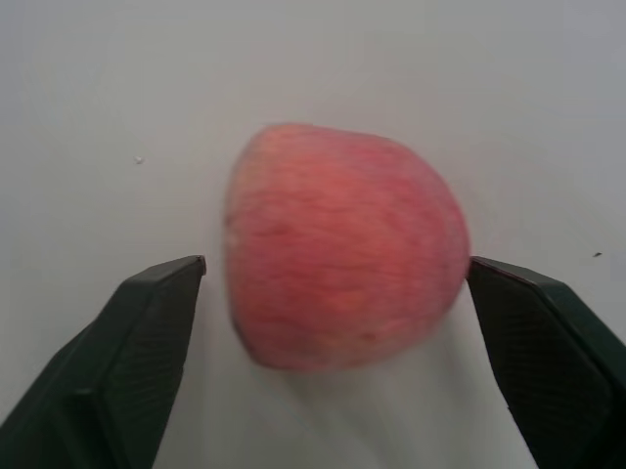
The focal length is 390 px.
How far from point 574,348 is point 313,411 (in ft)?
0.211

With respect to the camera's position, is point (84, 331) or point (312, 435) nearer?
point (84, 331)

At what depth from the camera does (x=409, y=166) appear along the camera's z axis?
8.8 centimetres

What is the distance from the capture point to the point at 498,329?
8.1 centimetres

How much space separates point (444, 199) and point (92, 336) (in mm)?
77

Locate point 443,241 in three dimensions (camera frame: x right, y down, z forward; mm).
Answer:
(30, 2, 85)

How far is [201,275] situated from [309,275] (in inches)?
1.10

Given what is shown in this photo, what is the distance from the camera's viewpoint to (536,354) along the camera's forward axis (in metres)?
0.071

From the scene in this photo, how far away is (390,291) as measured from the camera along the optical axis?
7.5cm

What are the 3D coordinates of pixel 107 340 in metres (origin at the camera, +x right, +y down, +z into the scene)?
(-0.032, 0.017, 0.061)

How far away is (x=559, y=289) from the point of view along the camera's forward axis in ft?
0.231

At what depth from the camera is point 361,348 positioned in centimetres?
7.7

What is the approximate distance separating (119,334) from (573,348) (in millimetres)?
73

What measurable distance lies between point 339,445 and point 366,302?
51mm

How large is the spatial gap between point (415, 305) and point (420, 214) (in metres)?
0.019

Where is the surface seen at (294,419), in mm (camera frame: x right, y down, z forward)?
(-3, 48, 100)

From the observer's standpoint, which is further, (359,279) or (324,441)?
(324,441)

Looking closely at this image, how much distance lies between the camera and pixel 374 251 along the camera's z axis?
75 mm

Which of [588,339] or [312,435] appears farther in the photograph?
[312,435]

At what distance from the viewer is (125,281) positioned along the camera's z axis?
73mm

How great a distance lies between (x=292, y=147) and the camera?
8.5 centimetres
